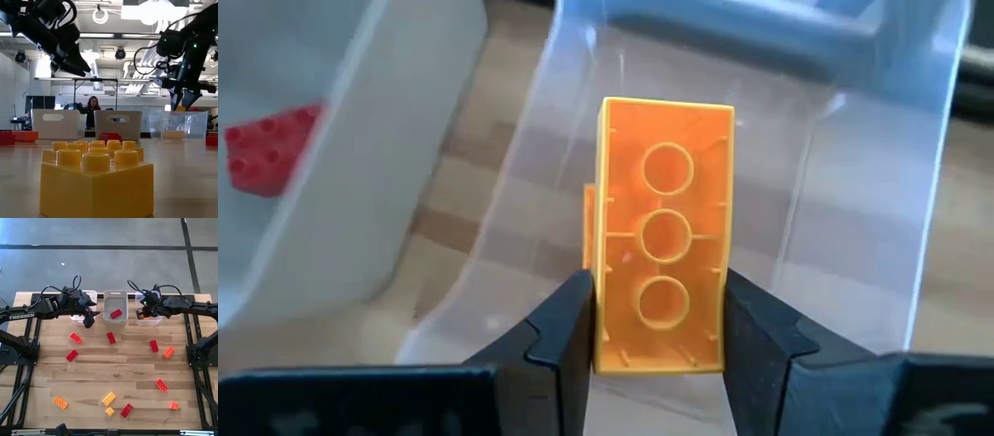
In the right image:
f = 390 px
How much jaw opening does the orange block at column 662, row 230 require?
About 31 millimeters
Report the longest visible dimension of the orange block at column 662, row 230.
About 64 millimeters
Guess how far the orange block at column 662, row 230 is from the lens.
About 93 millimeters
